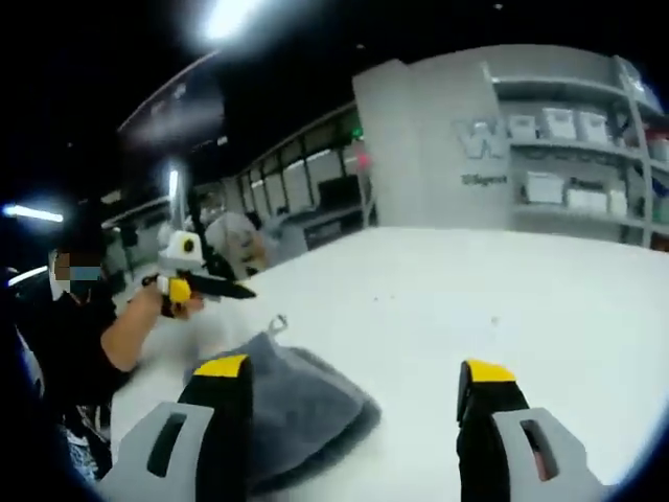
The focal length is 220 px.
1. Work out whether the spot at pixel (176,142) or the spot at pixel (382,159) is the more distant one.
[1] the spot at pixel (382,159)
[2] the spot at pixel (176,142)
1
2. With the spot at pixel (268,311) as zero, what's the depth of the spot at pixel (415,223)?
[1] 0.45 m
[2] 0.21 m
[3] 2.05 m
[4] 0.96 m
3
3. Compute the depth of the spot at pixel (319,228) in camera coordinates.
[1] 2.30 m
[2] 4.83 m
1
4. How much distance separates the camera from the spot at pixel (412,163)?
[1] 2.25 m
[2] 1.03 m
1
5. What depth does the camera see the spot at pixel (397,211) at?
[1] 1.24 m
[2] 2.57 m
2
6. In three-dimensional space, how far apart are the spot at pixel (415,223) and the spot at pixel (319,228)?
[1] 1.12 m
[2] 0.14 m
[3] 0.56 m
[4] 0.28 m
1
